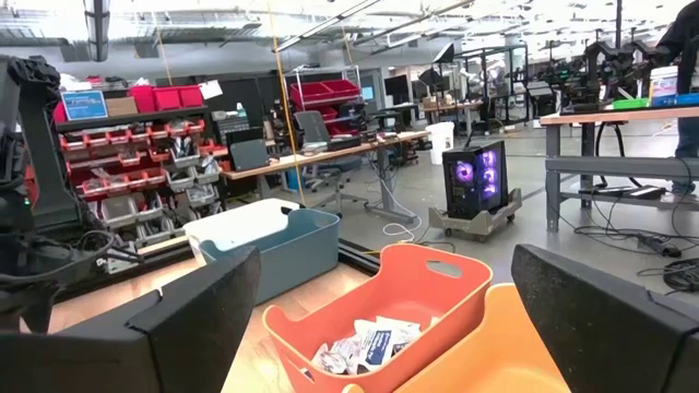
(1) Determine the lateral and vertical displacement of the end effector required to align it with the orange bin at pixel (x=411, y=294) in the gripper's frame. Report lengths in m. No need to be exact. Use signs: + is right and down.
Solution: (0.06, 0.21)
(2) How much does the wrist need to advance for the fingertips to be even with the orange bin at pixel (x=411, y=294) (m)? No need to be exact.
Solution: 0.27
